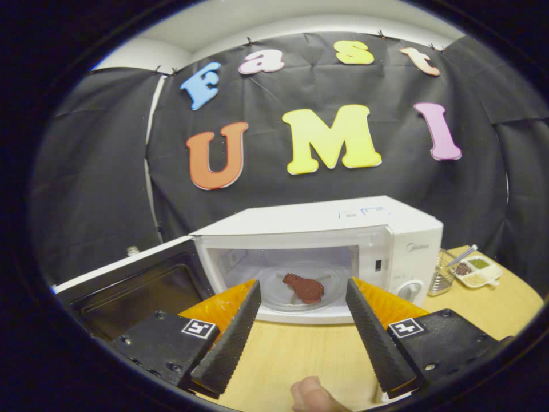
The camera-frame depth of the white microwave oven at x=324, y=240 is 9.8 inches.
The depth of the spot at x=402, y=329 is 2.0 inches.
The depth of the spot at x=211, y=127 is 29.6 inches.
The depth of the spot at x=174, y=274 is 10.1 inches.
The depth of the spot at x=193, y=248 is 11.9 inches.
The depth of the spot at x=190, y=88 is 30.7 inches.
